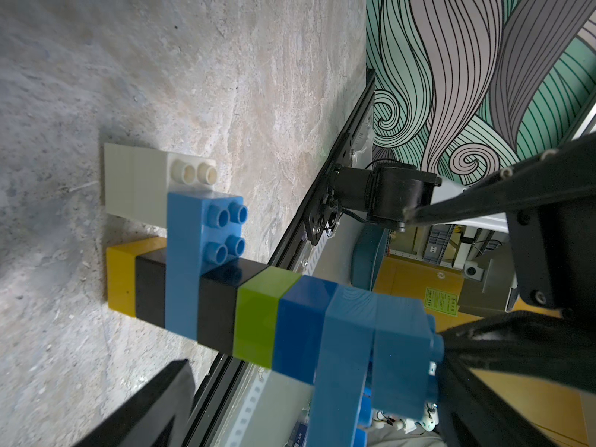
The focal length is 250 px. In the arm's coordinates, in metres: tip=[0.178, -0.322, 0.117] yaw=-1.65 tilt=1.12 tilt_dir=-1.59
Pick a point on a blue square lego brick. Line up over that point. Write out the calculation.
Blue square lego brick: pixel (304, 303)
Spot straight below the gripper: (273, 352)
Gap right in the image ≈ 0.009 m
Gap up in the image ≈ 0.020 m
Image right, in the arm's axes = (cos(yaw), sin(yaw)) = (cos(-1.65), sin(-1.65)) = (-0.079, -0.997)
Image up, in the arm's axes = (-sin(yaw), cos(yaw)) = (0.997, -0.079)
Move = gap right * image right + gap up * image up = 0.009 * (-0.079, -0.997) + 0.020 * (0.997, -0.079) = (0.019, -0.011) m
Target = tip + move = (0.178, -0.322) + (0.019, -0.011) = (0.197, -0.333) m
Distance to move = sqrt(0.019^2 + (-0.011)^2) = 0.022 m
Lined up to begin with (within 0.02 m)? 0.022 >= 0.02, so no
